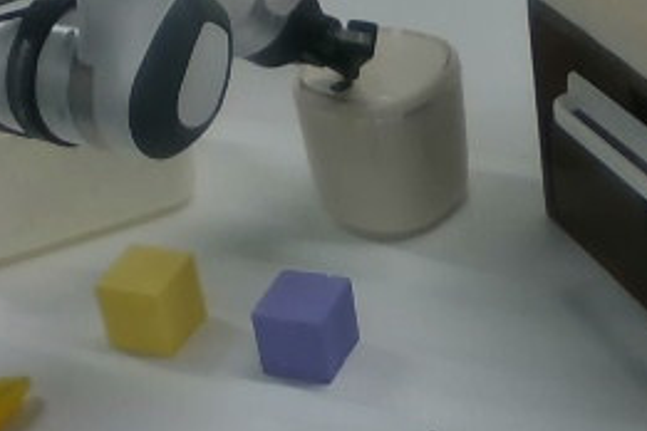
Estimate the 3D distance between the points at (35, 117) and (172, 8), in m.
0.122
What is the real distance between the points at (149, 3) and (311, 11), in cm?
19.2
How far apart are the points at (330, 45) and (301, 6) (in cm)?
5.7
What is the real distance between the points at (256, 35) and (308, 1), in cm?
6.8
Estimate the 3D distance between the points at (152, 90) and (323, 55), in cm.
25.0
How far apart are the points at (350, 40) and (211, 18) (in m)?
0.196
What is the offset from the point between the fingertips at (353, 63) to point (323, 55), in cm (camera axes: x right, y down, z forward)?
-2.1, 0.3, -8.3
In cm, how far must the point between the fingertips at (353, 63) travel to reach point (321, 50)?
9.0
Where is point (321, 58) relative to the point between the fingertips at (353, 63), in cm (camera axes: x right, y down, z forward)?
-2.3, 0.5, -8.7
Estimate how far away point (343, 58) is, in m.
1.208
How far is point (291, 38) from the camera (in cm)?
110.4
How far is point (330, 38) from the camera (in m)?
1.141
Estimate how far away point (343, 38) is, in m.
1.150
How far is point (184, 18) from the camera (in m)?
0.960
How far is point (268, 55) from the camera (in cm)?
111.1
